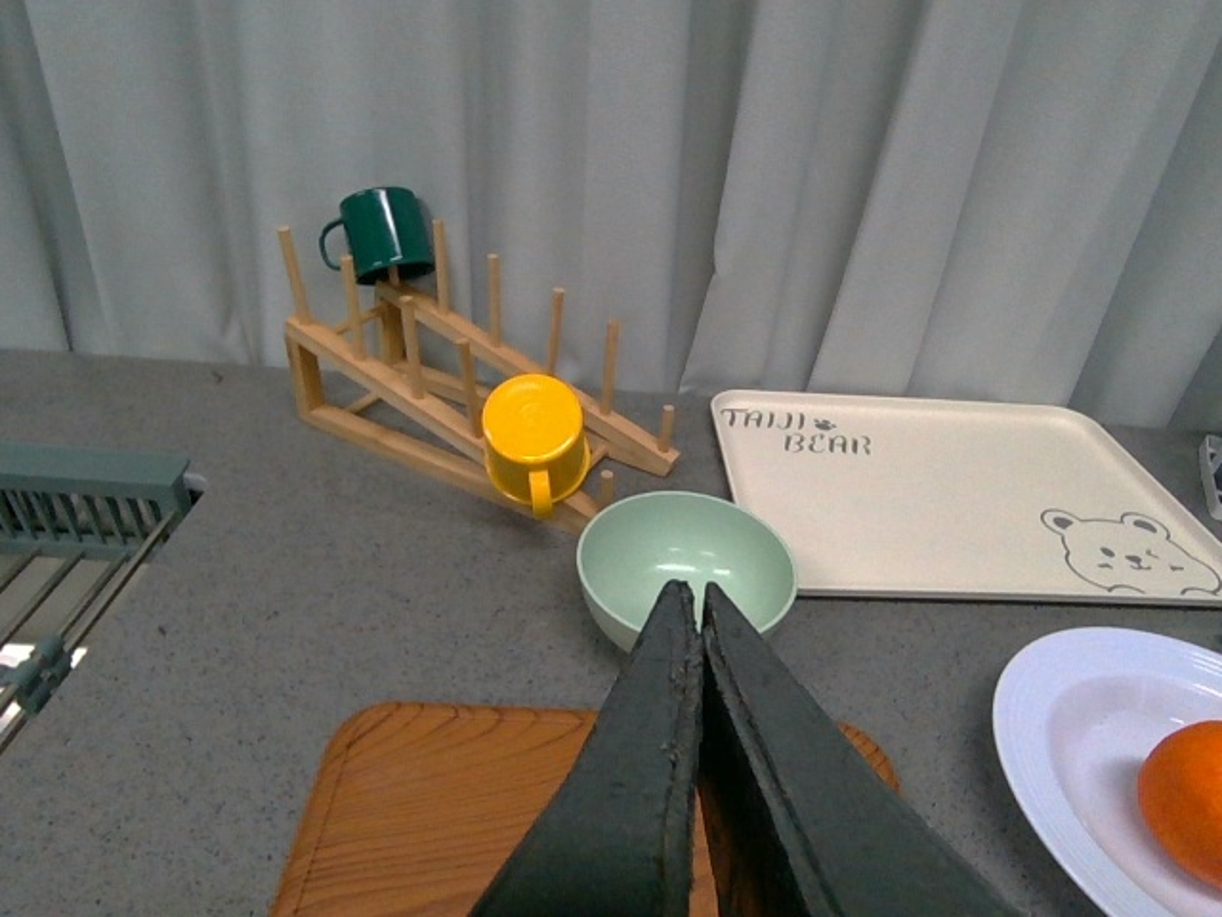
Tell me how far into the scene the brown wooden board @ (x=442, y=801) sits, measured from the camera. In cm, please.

Looks like 37.6 centimetres.

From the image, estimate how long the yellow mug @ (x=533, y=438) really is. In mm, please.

Probably 95 millimetres.

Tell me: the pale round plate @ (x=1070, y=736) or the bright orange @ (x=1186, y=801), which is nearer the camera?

The bright orange is nearer.

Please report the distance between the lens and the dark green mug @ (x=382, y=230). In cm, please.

Depth: 64.9 centimetres.

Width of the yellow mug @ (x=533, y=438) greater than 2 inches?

yes

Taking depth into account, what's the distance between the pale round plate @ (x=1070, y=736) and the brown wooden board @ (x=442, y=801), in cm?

It's about 35.0 centimetres.

